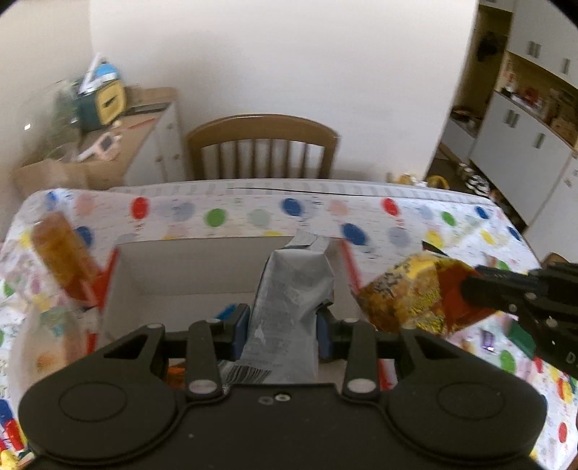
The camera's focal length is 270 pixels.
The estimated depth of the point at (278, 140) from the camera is 79.0 cm.
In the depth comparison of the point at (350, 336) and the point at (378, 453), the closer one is the point at (378, 453).
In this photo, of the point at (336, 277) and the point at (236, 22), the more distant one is the point at (236, 22).
